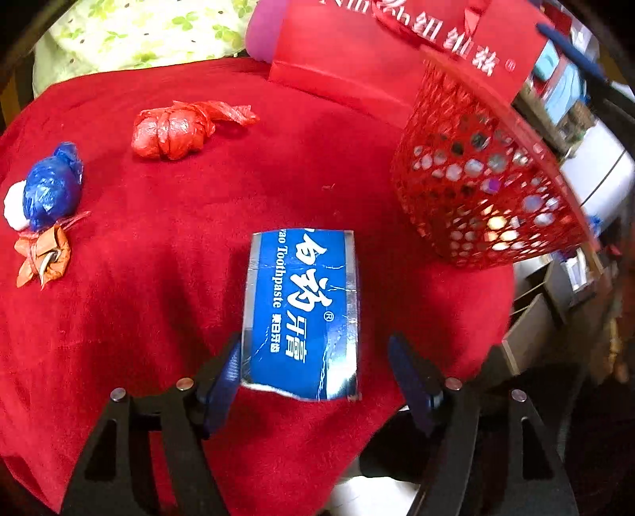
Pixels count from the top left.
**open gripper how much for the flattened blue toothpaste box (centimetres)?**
5.5 centimeters.

